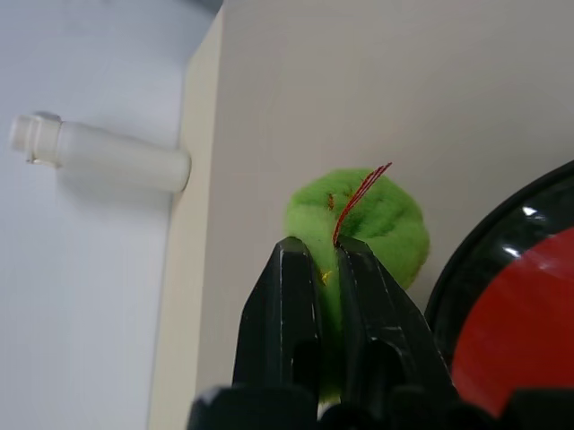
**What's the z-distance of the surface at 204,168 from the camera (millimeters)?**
approximately 508mm

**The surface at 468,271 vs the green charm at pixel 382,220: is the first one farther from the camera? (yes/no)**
yes

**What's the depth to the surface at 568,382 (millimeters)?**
approximately 117mm

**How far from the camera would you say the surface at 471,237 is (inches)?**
approximately 5.7in

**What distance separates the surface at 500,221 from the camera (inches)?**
approximately 5.4in

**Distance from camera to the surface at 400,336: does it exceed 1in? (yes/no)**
yes

